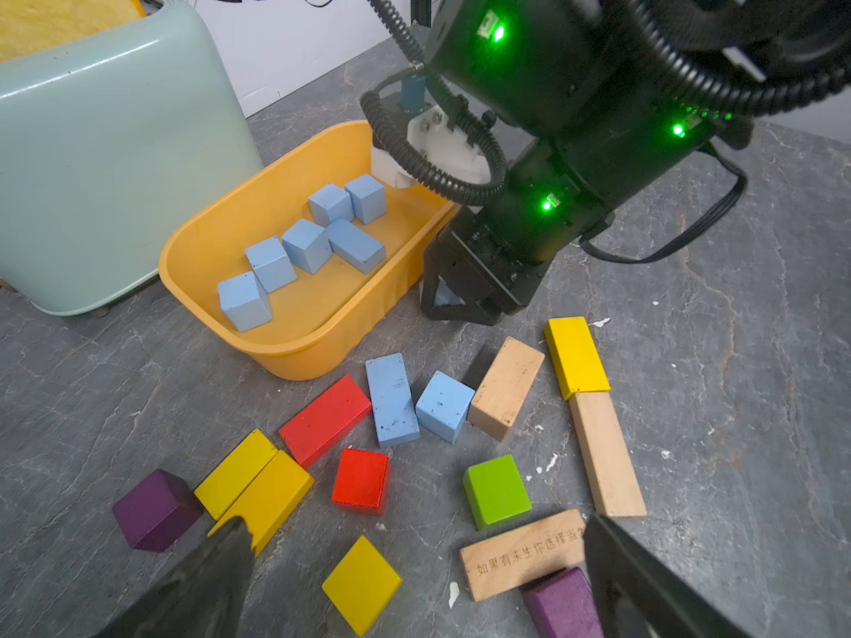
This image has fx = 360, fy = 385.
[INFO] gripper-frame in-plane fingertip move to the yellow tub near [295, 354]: 7.9 cm left, 3.5 cm down.
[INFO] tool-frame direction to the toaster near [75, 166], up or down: Up.
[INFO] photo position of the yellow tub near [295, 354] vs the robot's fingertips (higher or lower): Higher.
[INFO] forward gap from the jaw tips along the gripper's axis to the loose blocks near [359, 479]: 8.8 cm.
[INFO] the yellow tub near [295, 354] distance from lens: 23.1 cm.
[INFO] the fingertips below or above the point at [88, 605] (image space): Above.
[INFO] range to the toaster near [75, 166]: 24.5 cm.
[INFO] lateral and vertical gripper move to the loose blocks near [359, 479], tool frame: 3.4 cm left, 8.7 cm down.
